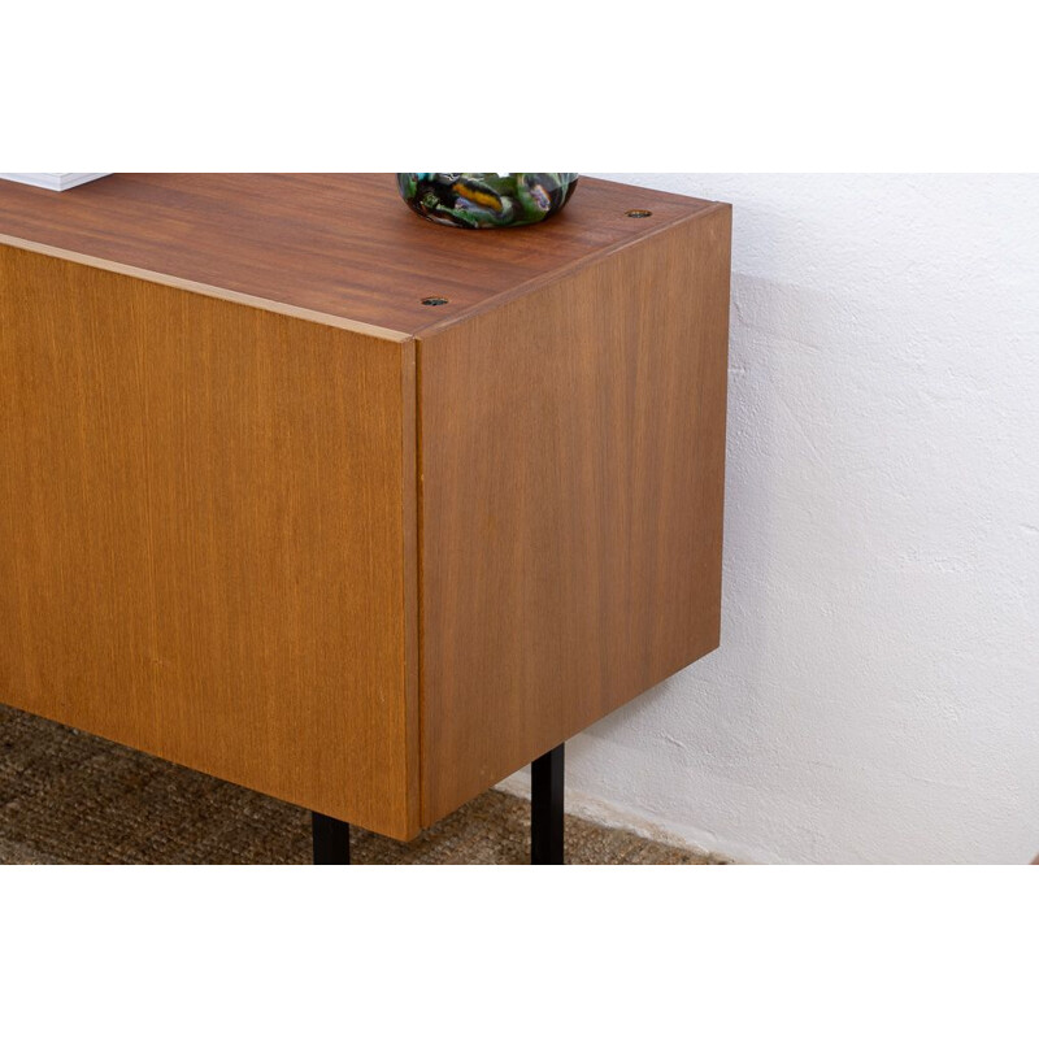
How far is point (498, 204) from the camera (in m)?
2.71
